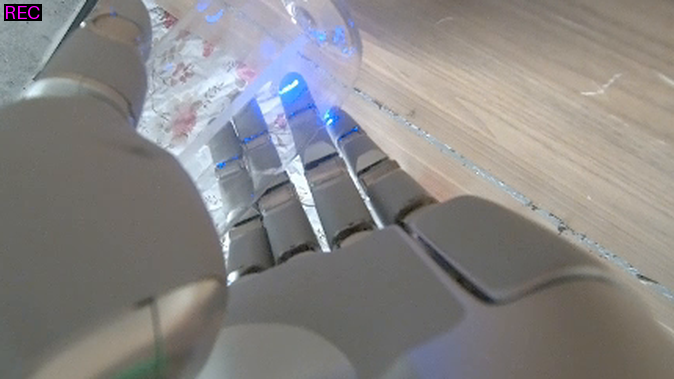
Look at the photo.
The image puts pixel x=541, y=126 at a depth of seven inches.
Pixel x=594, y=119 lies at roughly six inches from the camera.
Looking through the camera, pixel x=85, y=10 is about twenty-eight inches away.
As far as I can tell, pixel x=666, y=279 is ten inches from the camera.
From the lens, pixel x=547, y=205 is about eleven inches away.
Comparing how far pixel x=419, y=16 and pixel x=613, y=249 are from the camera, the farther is pixel x=613, y=249.
